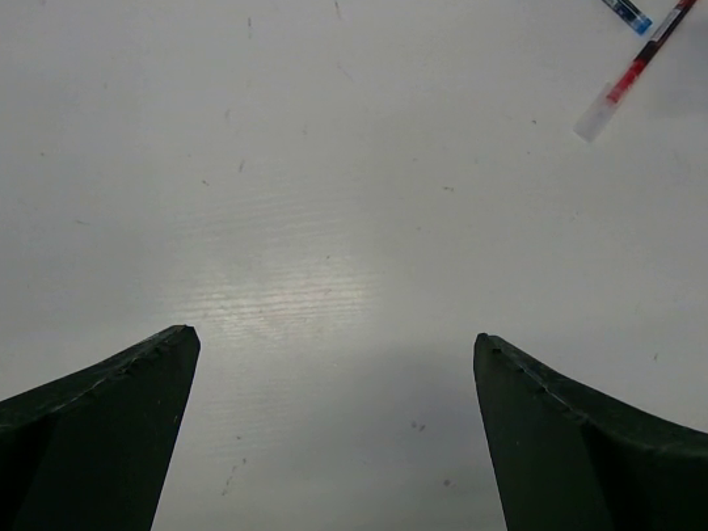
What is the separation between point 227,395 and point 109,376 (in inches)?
9.48

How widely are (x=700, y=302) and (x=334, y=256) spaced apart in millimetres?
244

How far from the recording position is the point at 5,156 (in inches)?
14.00

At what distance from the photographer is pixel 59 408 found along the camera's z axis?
84 millimetres

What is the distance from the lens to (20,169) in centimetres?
35.4

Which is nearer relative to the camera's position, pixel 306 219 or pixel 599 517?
pixel 599 517

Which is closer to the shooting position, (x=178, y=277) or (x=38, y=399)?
(x=38, y=399)

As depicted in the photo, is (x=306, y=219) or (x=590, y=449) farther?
(x=306, y=219)

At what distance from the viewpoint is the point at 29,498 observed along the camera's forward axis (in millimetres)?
73

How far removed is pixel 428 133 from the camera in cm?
35.5

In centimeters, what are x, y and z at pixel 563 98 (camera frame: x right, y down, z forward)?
(14.4, -11.5, 35.7)

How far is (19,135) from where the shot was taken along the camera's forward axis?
1.174 feet

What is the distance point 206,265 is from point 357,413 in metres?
0.139

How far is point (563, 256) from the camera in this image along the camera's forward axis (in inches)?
13.46

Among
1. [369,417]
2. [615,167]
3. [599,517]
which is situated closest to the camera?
[599,517]

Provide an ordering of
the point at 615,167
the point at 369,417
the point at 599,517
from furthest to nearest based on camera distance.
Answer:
1. the point at 615,167
2. the point at 369,417
3. the point at 599,517

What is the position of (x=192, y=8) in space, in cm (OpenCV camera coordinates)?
(-11.5, -18.3, 37.0)

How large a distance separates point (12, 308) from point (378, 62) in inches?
11.80

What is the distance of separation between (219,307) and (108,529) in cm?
24.7

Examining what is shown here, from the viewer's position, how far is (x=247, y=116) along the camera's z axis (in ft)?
1.173

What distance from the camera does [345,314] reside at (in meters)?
0.338

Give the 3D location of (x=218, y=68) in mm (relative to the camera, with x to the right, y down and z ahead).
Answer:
(-95, -137, 363)

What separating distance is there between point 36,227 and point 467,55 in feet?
1.047
